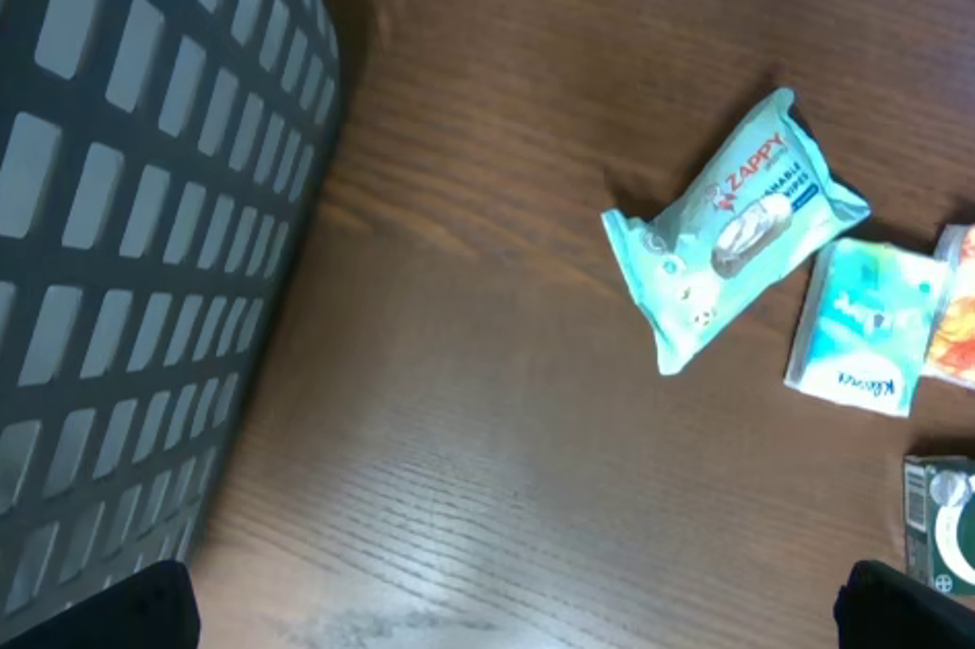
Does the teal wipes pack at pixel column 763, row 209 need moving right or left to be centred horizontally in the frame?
left
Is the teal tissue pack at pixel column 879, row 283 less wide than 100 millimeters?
Yes
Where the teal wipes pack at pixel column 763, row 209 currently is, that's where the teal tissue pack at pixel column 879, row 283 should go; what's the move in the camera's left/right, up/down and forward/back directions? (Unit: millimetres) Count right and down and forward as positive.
(-55, -32, -6)
